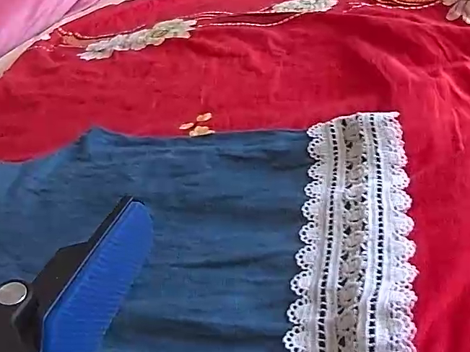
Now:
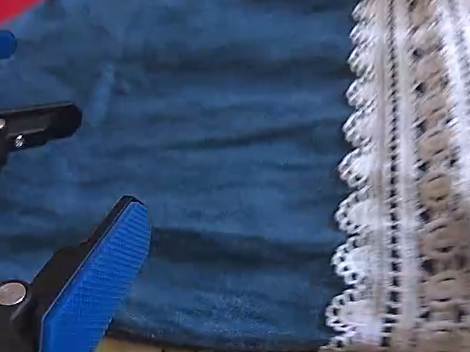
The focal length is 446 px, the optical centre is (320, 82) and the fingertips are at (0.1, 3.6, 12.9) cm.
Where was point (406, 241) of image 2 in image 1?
[328, 328]
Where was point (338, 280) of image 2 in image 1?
[286, 351]
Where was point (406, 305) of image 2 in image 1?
out of view
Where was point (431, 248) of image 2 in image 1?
[343, 331]
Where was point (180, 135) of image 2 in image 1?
[184, 258]
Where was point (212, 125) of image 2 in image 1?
[206, 252]
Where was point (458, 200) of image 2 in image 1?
[360, 301]
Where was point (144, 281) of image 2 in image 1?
out of view
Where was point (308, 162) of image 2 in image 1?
[271, 279]
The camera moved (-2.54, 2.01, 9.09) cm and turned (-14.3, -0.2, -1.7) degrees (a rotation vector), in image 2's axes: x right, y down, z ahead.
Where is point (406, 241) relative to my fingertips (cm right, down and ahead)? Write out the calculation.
Match in image 1: (328, 328)
Lens distortion: large, but it mostly cancels out here
Without the rotation = (328, 328) rotated by (14.3, 0.2, 1.7) degrees = (324, 198)
Shift in x = 324 - 406 = -82 px
Pixels from centre = 324 - 320 = 4 px
Depth = (focal length * move right - pixels from centre * move ahead) / shift = (446 * (-2.54) - 4 * 9.09) / (-82) = (-1132.84 - 36.36) / (-82) = -1169.2 / (-82) = 14.3 cm
Right of the camera: about 2.9 cm
Down from the camera: about 5.4 cm
Offset = (right, down, depth) - fingertips = (2.9, 5.4, 14.3) - (0.1, 3.6, 12.9) = (2.8, 1.8, 1.4) cm
Would the fingertips close on that exact spot? no
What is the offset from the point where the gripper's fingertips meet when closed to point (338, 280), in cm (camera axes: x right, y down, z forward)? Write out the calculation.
Match in image 1: (286, 351)
Lens distortion: too large to triangulate
Depth: about 13.3 cm
Right of the camera: about 0.6 cm
Down from the camera: about 6.4 cm
Offset = (right, down, depth) - fingertips = (0.6, 6.4, 13.3) - (0.1, 3.6, 12.9) = (0.5, 2.8, 0.4) cm
Would the fingertips close on that exact spot? no
